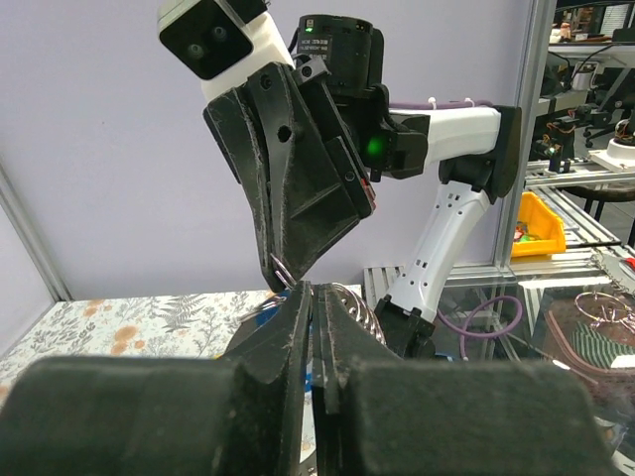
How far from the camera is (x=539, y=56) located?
628mm

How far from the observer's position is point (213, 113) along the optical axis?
0.217 meters

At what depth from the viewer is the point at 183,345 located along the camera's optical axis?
2.370 feet

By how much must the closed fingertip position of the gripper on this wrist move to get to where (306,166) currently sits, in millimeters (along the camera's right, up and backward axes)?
(-4, 62, -68)

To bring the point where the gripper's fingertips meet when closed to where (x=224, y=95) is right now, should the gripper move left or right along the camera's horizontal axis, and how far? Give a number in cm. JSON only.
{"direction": "left", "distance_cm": 4.9}

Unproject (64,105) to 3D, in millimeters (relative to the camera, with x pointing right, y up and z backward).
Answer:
(-477, 258, -713)

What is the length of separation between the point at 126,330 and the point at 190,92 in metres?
0.484

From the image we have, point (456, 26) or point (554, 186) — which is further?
point (554, 186)

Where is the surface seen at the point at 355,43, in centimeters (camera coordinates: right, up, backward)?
(2.6, 14.4, -27.5)

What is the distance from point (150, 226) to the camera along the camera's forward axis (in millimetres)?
836

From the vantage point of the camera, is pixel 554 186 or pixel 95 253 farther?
pixel 554 186

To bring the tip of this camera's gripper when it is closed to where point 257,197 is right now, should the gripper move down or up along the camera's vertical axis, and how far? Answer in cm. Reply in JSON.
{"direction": "up", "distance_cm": 4.1}

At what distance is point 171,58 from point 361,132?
1.659ft

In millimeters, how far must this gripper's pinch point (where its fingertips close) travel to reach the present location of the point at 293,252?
31

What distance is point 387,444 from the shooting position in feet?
0.098

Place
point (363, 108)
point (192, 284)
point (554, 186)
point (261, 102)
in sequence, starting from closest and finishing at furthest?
1. point (261, 102)
2. point (363, 108)
3. point (192, 284)
4. point (554, 186)

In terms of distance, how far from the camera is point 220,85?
23.3 centimetres

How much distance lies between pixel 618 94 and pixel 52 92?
142.2 cm

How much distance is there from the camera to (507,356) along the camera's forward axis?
24.83 inches

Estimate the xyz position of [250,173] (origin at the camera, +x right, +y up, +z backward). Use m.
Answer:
(-0.036, 0.037, -0.202)

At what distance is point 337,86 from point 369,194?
0.337 ft

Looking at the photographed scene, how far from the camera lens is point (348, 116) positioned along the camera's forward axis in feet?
1.031

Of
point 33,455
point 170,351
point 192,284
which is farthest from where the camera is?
point 192,284

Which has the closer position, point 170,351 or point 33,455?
point 33,455

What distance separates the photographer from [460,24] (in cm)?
63.1

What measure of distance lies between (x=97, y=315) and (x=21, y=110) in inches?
16.92

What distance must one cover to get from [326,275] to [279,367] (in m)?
0.818
